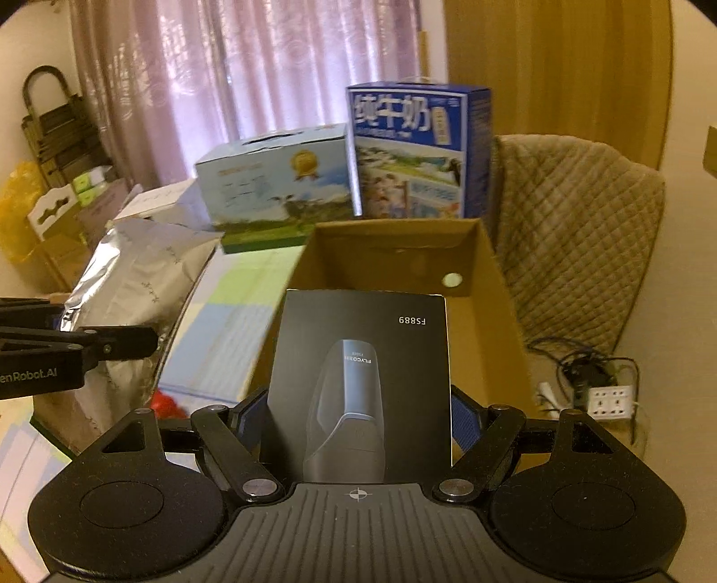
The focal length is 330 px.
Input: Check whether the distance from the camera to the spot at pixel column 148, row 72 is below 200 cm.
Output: Yes
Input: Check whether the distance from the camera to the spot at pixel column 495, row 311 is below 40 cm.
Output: Yes
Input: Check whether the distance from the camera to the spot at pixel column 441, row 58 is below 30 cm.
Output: No
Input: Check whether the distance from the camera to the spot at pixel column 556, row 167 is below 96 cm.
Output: Yes
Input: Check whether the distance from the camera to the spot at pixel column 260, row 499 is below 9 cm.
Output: Yes
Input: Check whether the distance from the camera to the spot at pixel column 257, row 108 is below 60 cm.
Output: No
